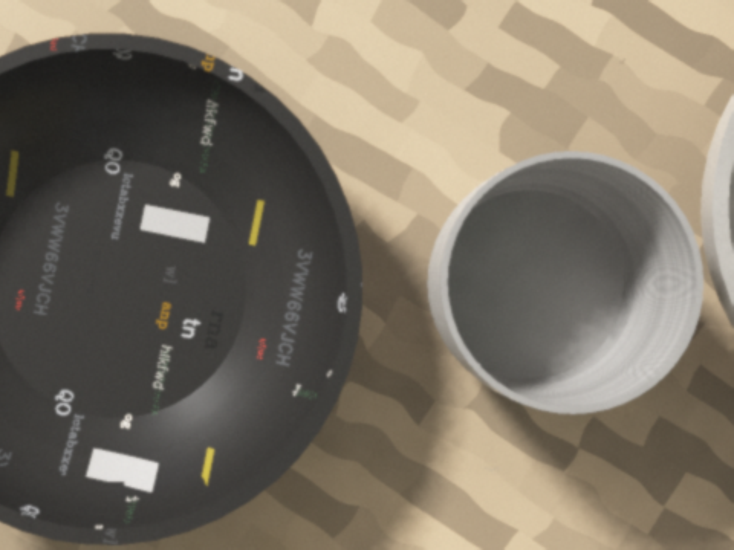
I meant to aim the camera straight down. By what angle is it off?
About 6°
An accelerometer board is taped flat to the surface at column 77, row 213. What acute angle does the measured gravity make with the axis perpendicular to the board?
About 0°
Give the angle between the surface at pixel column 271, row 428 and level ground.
About 51°
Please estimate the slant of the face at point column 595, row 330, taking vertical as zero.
About 90°
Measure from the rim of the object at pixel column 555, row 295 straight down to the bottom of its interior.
About 1.6 inches
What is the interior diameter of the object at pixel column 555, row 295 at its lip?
About 2.1 inches
